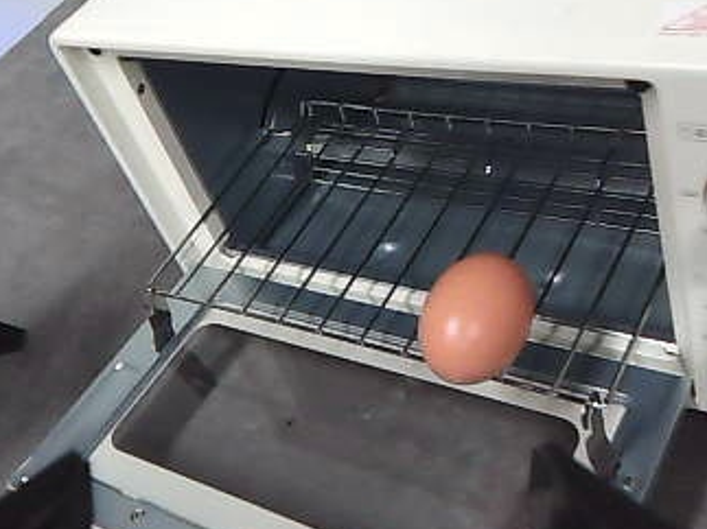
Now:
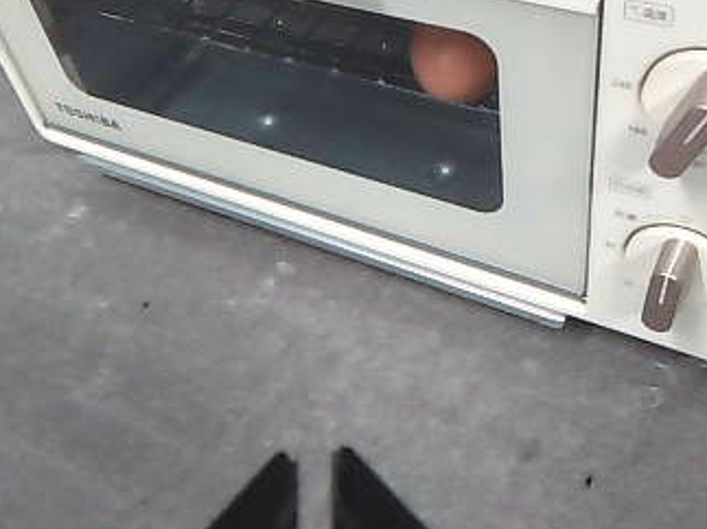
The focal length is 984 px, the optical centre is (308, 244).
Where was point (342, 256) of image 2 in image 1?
hidden
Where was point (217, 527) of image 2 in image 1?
on the gripper
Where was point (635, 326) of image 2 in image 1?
out of view
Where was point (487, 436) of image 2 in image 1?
hidden
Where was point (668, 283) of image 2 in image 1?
out of view
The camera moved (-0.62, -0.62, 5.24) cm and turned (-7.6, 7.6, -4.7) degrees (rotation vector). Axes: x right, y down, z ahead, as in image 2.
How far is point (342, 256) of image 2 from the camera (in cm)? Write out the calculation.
In image 1: hidden, so can't triangulate
Estimated depth ≈ 46.6 cm
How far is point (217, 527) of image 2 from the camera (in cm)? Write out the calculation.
In image 1: it moves with the camera, so can't triangulate
Estimated depth ≈ 9.9 cm
